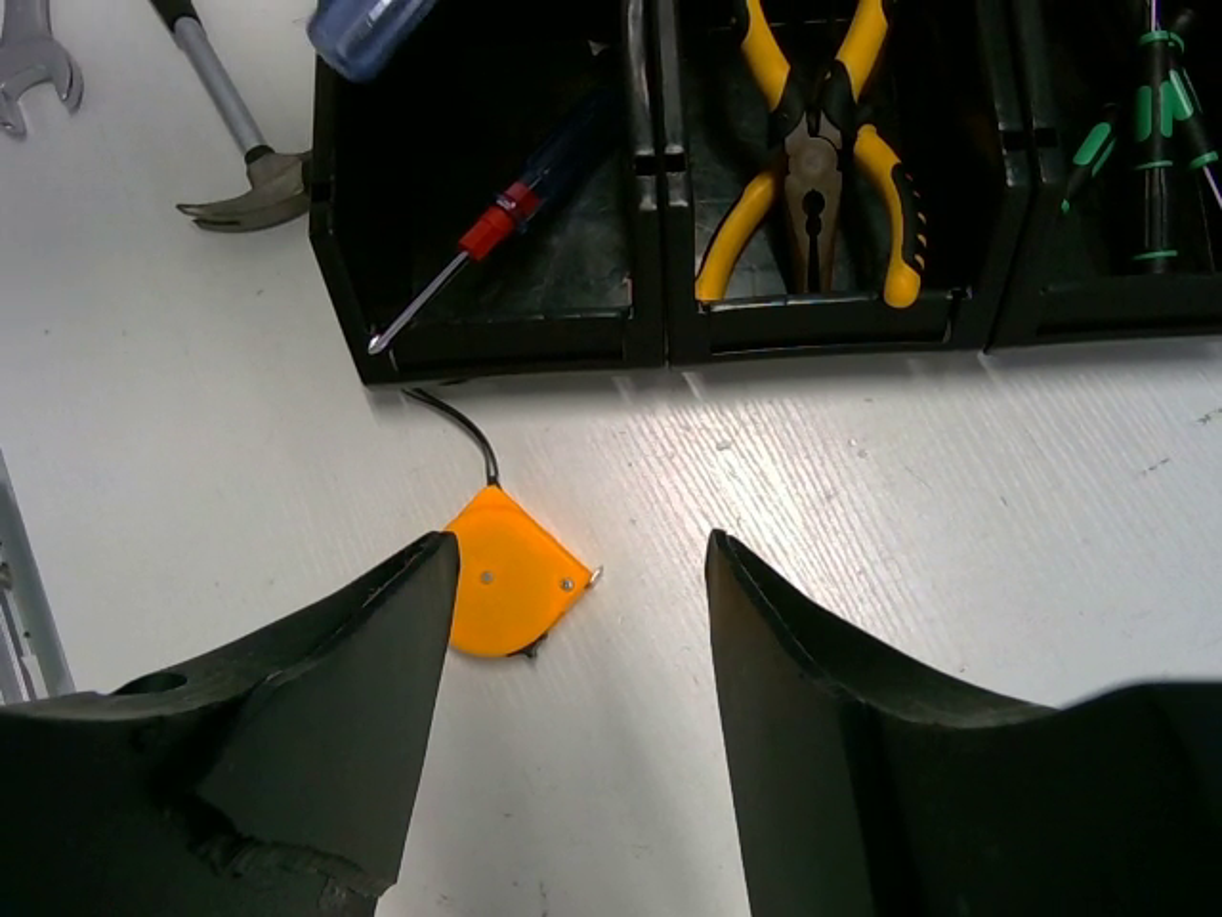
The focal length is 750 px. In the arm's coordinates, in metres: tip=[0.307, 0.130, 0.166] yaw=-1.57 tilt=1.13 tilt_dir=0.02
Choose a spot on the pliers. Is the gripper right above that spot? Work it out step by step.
Pliers: pixel (816, 132)
Spot straight below the gripper: (614, 603)
Error right in the image ~ 0.078 m
Error up in the image ~ 0.174 m
Image right, in the arm's axes = (cos(yaw), sin(yaw)) = (cos(-1.57), sin(-1.57)) = (0.001, -1.000)
Image up, in the arm's axes = (-sin(yaw), cos(yaw)) = (1.000, 0.001)
Move = error right * image right + error up * image up = 0.078 * (0.001, -1.000) + 0.174 * (1.000, 0.001) = (0.174, -0.078) m
New position = tip + move = (0.307, 0.130) + (0.174, -0.078) = (0.481, 0.052) m
Length of the move = sqrt(0.174**2 + (-0.078)**2) = 0.191 m
Lined up (within 0.02 m)? 0.191 >= 0.02, so no
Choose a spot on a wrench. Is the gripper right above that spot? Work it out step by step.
Wrench: pixel (35, 58)
Spot straight below the gripper: (614, 603)
Error right in the image ~ -0.289 m
Error up in the image ~ 0.265 m
Image right, in the arm's axes = (cos(yaw), sin(yaw)) = (cos(-1.57), sin(-1.57)) = (0.001, -1.000)
Image up, in the arm's axes = (-sin(yaw), cos(yaw)) = (1.000, 0.001)
Move = error right * image right + error up * image up = -0.289 * (0.001, -1.000) + 0.265 * (1.000, 0.001) = (0.265, 0.289) m
New position = tip + move = (0.307, 0.130) + (0.265, 0.289) = (0.572, 0.419) m
Length of the move = sqrt(0.265**2 + 0.289**2) = 0.392 m
Lined up (within 0.02 m)? 0.392 >= 0.02, so no
